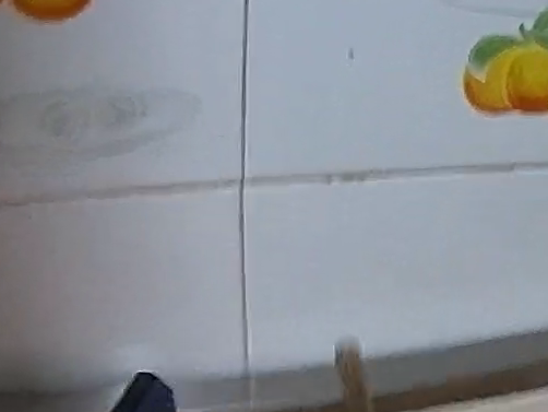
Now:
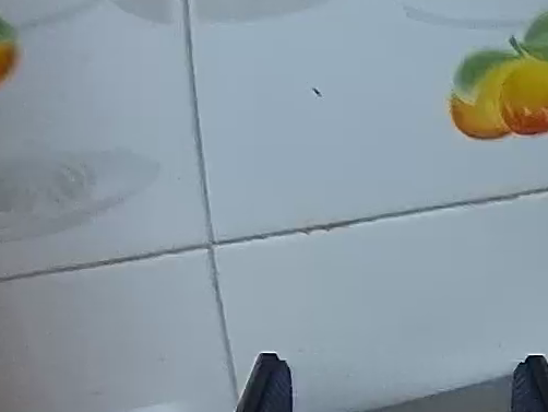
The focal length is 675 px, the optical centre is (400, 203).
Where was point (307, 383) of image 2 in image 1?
[311, 325]
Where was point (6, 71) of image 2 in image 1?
[81, 6]
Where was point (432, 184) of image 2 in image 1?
[441, 149]
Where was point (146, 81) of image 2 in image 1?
[205, 29]
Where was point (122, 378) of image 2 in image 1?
[143, 306]
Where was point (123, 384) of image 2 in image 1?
[143, 312]
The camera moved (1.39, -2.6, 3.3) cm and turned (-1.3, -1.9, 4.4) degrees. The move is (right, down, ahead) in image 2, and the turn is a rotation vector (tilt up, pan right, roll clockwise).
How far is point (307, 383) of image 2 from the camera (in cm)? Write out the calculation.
In image 1: (311, 325)
Lens distortion: small
Without the rotation = (311, 325) rotated by (1.3, 1.9, -4.4) degrees = (343, 314)
Disparity in y = 314 − 383 = -69 px
Pixels from centre = 314 − 203 = 111 px
Depth = (focal length × move down − pixels from centre × move ahead) ÷ disparity = (675 × (-2.6) − 111 × 3.3) ÷ (-69) = (-1755 − 366.3) ÷ (-69) = -2121.3 ÷ (-69) = 30.7 cm
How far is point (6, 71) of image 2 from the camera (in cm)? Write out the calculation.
In image 1: (81, 6)
Lens distortion: too large to triangulate
Depth ≈ 19.6 cm
